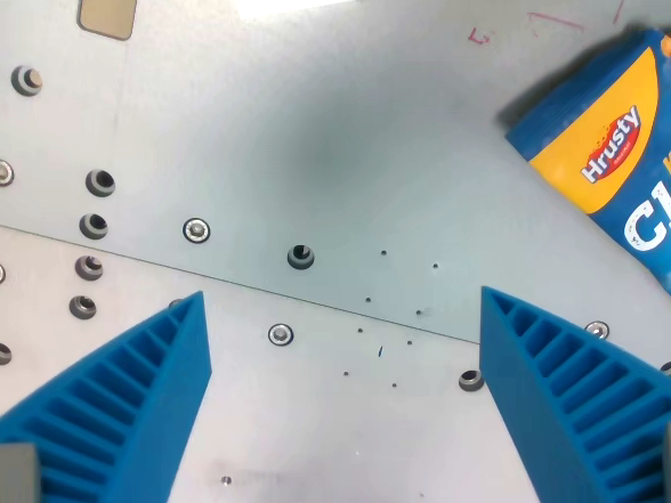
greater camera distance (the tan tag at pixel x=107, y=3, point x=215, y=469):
point x=215, y=469
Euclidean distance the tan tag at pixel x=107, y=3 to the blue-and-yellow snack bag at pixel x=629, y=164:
34.7 centimetres
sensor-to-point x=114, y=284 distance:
52.0 centimetres
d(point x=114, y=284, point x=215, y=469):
19.0 centimetres
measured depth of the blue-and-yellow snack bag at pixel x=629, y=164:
45.6 centimetres
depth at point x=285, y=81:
45.8 centimetres
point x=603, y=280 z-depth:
52.7 centimetres
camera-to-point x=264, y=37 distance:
44.6 centimetres
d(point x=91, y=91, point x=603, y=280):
38.9 centimetres
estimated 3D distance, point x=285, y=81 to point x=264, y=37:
3.1 centimetres
